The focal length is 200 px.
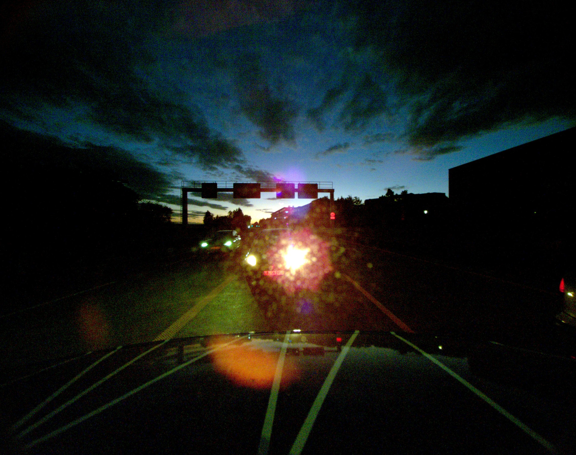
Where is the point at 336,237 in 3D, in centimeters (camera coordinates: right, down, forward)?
(585, 94, 2486)

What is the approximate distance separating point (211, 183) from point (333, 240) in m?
20.2

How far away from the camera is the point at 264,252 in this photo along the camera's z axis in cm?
586

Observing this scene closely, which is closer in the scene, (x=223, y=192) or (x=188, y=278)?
(x=188, y=278)

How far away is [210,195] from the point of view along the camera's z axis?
2986 cm

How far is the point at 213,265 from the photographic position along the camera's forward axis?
30.5 ft

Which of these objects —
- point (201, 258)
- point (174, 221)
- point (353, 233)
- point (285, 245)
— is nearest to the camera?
point (285, 245)

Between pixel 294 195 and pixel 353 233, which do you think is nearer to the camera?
pixel 353 233

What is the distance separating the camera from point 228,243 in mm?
12113

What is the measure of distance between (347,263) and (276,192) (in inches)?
895

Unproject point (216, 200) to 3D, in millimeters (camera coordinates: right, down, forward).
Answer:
(-10806, -4408, 30030)

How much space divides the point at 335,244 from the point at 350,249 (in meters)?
3.27

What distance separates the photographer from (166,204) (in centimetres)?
2656

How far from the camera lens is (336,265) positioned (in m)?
8.32

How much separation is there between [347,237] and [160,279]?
17978mm

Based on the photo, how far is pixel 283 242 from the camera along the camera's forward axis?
6.82 meters

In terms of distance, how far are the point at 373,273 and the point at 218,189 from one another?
87.6ft

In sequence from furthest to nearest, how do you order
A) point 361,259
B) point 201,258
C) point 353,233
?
point 353,233, point 201,258, point 361,259

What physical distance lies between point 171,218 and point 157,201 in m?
3.88

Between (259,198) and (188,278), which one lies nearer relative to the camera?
(188,278)

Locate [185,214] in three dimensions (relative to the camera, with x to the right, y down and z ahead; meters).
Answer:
(-14.81, -2.13, 28.79)

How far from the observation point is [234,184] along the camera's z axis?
98.2 feet

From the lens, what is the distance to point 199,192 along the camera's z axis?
1157 inches
